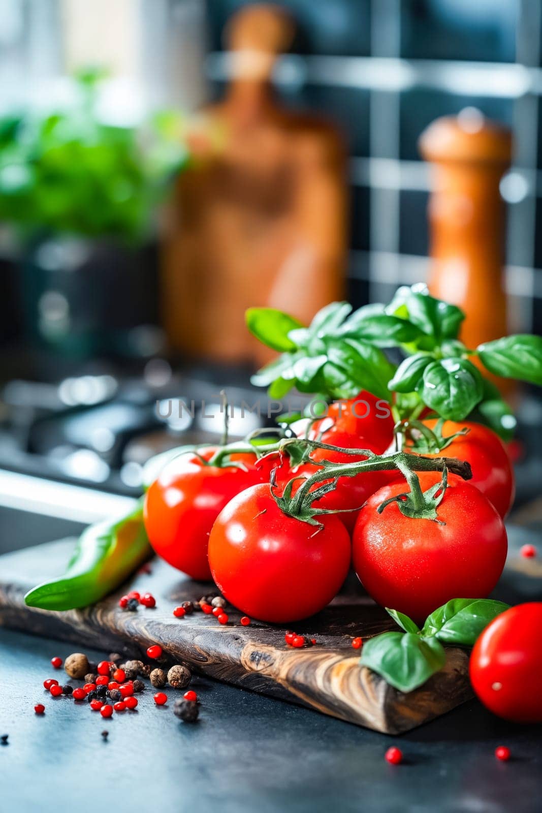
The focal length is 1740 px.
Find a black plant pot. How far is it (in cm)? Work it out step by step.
Position in the image: (91, 296)
Endpoints: (21, 284), (156, 309)
Span in pixels = √((156 - 21)² + (309 - 284)²) = 137 px
Physical span ≈ 12.5 cm
Depth = focal length · physical span / span in pixels = 1740 · 12.5 / 137 = 158.8 cm
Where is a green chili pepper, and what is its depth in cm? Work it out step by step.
Position in the image: (96, 564)
Endpoints: (40, 608), (143, 525)
Span in pixels = √((143 - 40)² + (608 - 525)²) = 132 px
Physical span ≈ 6.4 cm
Depth = focal length · physical span / span in pixels = 1740 · 6.4 / 132 = 84.4 cm
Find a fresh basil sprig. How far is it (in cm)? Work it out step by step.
Position in the image: (427, 640)
Endpoints: (372, 670), (502, 601)
Span in pixels = √((502 - 372)² + (670 - 601)²) = 147 px
Physical span ≈ 6.2 cm
Depth = focal length · physical span / span in pixels = 1740 · 6.2 / 147 = 73.4 cm
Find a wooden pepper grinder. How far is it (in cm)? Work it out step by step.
Position in the image: (468, 219)
Endpoints: (461, 112), (476, 344)
Span in pixels = √((476 - 461)² + (344 - 112)²) = 232 px
Physical span ≈ 18.3 cm
Depth = focal length · physical span / span in pixels = 1740 · 18.3 / 232 = 137.2 cm
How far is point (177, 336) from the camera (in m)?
1.641
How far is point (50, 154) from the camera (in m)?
1.542
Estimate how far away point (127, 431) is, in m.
1.282
